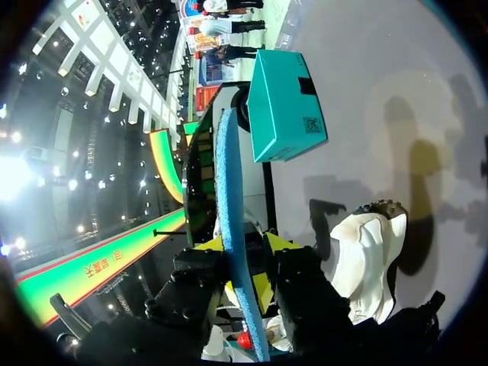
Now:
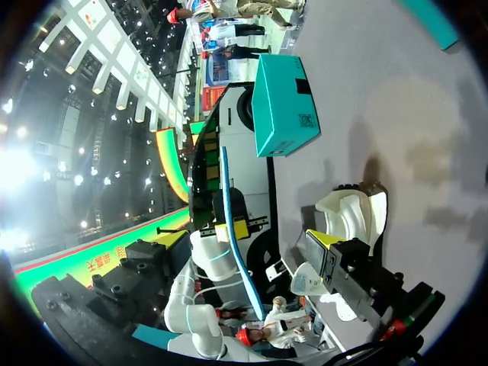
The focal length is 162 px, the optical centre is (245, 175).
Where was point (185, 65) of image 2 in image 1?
[178, 66]
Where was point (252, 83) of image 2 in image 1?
[246, 82]
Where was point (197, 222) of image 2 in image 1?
[193, 223]
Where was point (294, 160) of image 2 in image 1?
[295, 165]
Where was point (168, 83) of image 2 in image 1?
[161, 84]
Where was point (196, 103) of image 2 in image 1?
[189, 103]
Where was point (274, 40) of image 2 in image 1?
[268, 39]
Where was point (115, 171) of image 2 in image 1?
[109, 174]
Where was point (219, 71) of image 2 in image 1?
[212, 71]
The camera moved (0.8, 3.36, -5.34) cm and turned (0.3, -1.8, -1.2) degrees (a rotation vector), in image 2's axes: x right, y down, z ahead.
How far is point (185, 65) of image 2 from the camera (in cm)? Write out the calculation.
In image 1: (178, 66)
Lens distortion: too large to triangulate
Depth ~ 631.0 cm
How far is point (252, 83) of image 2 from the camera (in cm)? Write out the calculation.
In image 1: (246, 82)
Lens distortion: too large to triangulate
Depth ~ 288.1 cm
